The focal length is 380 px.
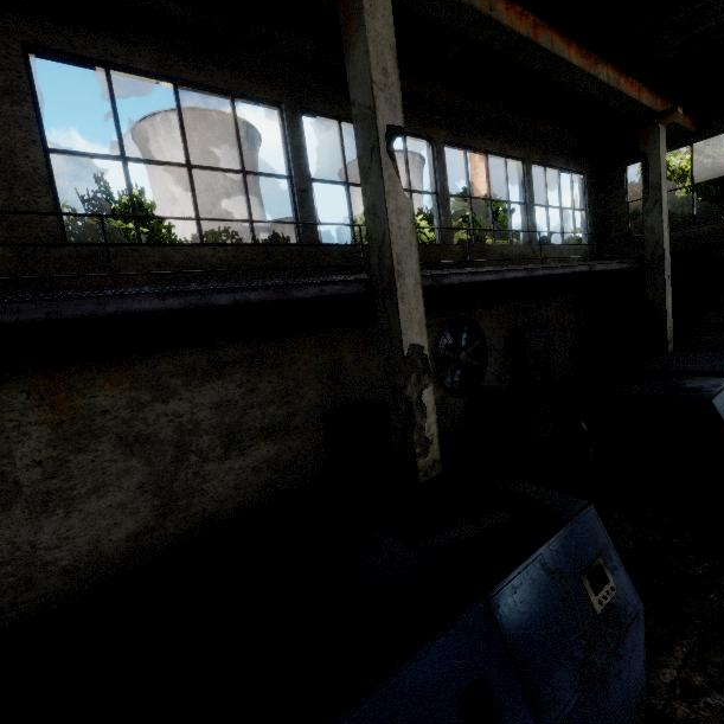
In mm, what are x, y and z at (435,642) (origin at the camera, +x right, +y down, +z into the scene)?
(375, 1439, 1972)

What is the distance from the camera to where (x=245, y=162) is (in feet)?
245

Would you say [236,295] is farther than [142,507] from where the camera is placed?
No

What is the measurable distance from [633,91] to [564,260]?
5175mm

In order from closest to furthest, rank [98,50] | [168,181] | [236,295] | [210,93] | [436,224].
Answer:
[236,295] → [98,50] → [210,93] → [436,224] → [168,181]

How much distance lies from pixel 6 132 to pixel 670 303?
1479 cm

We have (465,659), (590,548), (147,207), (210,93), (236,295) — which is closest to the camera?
(465,659)

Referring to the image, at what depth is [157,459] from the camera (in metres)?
5.97

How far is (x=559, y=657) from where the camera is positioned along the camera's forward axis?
2.41 m

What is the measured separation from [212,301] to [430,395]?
303cm

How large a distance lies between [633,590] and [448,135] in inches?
398

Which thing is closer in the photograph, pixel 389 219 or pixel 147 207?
pixel 389 219

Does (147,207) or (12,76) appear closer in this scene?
(12,76)

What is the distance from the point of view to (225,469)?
21.6ft

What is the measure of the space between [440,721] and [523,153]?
13562 millimetres

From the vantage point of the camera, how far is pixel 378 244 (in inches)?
195

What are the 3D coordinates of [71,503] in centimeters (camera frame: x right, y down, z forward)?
(-410, 198, 535)

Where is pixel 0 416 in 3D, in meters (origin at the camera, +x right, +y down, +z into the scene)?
(-4.68, 0.70, 4.89)

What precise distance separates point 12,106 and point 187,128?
258ft

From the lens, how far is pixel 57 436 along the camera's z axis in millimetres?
5235

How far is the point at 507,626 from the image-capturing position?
232 centimetres

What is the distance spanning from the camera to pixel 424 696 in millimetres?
1846

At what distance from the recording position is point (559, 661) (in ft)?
7.87
